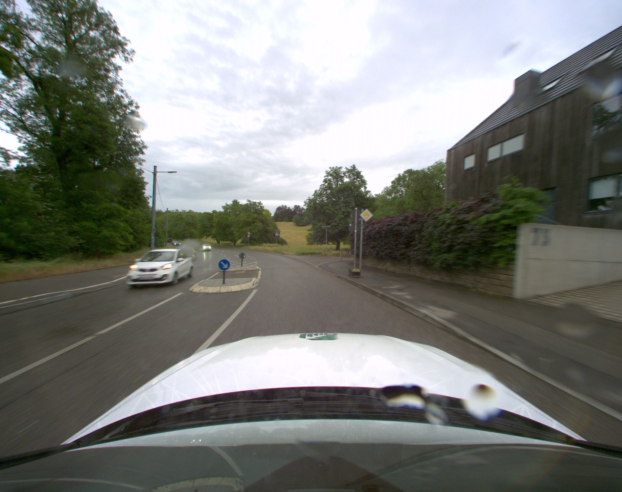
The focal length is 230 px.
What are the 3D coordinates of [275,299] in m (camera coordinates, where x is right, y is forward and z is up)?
(-1.13, 6.59, -1.55)

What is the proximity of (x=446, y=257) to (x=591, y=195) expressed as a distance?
6.93 meters

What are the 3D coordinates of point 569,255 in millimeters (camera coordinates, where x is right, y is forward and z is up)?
(6476, 5939, -276)

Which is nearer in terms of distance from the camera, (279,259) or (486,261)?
(486,261)

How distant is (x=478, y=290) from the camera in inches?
266

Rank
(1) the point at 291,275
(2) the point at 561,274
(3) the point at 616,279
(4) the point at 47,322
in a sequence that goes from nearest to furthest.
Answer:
(4) the point at 47,322 < (2) the point at 561,274 < (3) the point at 616,279 < (1) the point at 291,275

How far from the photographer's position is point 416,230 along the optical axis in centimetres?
943

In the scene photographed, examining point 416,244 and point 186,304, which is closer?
point 186,304

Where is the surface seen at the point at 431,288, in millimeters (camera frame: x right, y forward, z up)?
(3550, 7131, -1321)

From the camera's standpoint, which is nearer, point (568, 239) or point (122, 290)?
point (568, 239)

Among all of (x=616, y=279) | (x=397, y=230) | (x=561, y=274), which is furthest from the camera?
(x=397, y=230)

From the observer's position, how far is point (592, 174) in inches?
348

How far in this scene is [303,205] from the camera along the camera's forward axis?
3728cm

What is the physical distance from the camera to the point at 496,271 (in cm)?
634

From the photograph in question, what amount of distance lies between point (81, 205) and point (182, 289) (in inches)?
788

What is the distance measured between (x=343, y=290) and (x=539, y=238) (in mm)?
5259

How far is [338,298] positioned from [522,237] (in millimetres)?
4807

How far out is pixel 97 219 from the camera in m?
20.8

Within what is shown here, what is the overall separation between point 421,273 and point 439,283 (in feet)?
4.62

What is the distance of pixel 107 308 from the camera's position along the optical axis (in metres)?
5.93

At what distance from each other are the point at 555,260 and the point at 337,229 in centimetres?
3183

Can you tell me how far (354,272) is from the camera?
10.0 metres

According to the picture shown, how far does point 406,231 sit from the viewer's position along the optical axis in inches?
394
